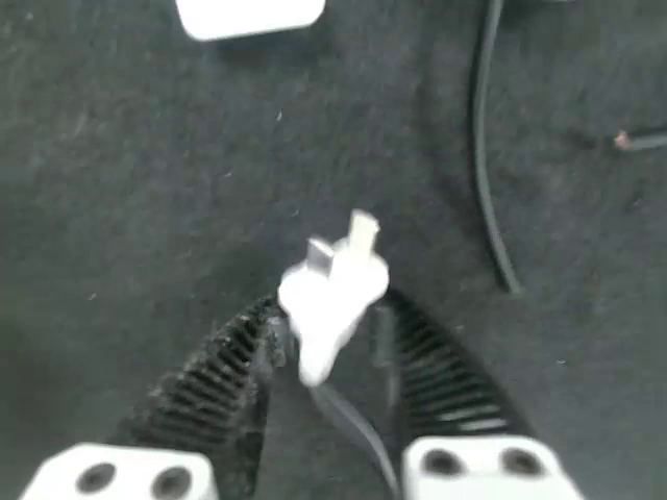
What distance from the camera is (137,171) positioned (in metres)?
0.128

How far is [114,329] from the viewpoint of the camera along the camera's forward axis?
0.494 feet

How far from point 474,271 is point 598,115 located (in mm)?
58

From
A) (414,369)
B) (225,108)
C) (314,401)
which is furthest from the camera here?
(314,401)

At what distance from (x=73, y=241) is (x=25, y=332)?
1.47 inches

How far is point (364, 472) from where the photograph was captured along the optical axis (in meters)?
0.200

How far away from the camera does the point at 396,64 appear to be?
0.403 feet

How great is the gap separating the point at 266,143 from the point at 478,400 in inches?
3.24

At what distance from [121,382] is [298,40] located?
124 mm

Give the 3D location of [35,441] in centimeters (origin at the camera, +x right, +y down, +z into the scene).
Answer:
(-10.4, 7.0, 16.8)

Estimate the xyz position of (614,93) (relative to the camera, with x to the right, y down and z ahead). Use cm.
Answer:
(8.1, -4.2, 13.4)

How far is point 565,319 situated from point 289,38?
13.5 centimetres

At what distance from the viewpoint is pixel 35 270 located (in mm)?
137

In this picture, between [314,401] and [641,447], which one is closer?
[314,401]

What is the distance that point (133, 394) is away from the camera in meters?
0.164

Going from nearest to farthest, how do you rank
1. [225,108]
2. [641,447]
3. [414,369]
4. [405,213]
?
[414,369], [225,108], [405,213], [641,447]

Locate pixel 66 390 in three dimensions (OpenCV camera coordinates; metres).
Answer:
(-0.088, 0.049, 0.159)

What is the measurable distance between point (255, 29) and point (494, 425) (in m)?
0.101

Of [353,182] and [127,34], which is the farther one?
[353,182]

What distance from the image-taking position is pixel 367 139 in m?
0.131

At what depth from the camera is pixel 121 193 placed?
0.426 feet

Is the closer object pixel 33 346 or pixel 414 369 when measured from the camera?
pixel 414 369

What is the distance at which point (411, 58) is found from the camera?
12.3 cm
